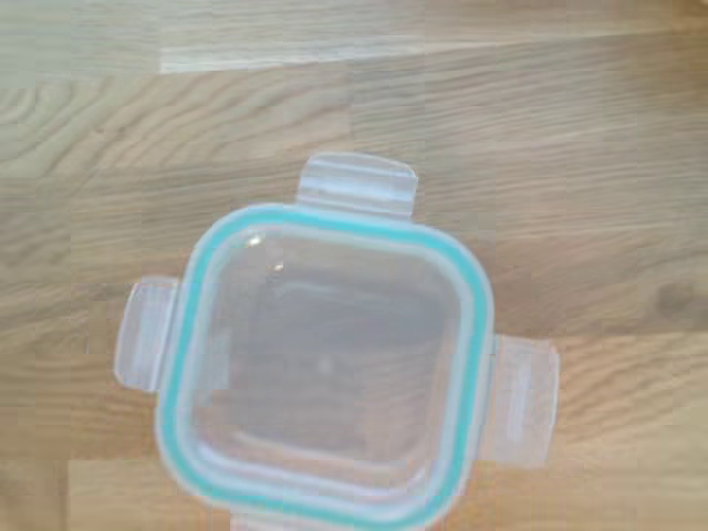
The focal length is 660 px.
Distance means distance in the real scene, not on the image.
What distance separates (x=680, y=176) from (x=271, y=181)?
0.204 meters

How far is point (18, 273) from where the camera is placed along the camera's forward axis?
1.148 ft

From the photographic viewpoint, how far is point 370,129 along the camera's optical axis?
0.344 m

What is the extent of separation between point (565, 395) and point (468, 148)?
0.430ft

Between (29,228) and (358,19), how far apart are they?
8.09 inches

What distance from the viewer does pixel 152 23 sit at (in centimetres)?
36.1

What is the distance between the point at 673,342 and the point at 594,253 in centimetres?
5.5

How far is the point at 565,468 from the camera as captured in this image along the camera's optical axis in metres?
0.317

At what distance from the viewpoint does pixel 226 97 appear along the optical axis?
0.352 meters

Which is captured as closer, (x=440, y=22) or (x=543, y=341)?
(x=543, y=341)

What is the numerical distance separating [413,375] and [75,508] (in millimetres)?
180

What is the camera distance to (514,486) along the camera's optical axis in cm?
31.8

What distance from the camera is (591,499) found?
0.314m

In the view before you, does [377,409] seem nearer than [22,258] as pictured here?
Yes

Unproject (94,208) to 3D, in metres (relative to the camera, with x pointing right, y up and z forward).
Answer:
(-0.141, 0.032, 0.351)

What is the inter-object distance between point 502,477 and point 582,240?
12.1 cm

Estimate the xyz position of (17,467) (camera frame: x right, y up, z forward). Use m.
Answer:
(-0.175, -0.100, 0.337)

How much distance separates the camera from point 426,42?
0.346 meters

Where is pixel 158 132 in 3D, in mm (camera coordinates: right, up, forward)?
(-108, 73, 353)

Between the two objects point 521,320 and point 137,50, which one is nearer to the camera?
point 521,320

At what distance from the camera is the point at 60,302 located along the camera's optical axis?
346 millimetres
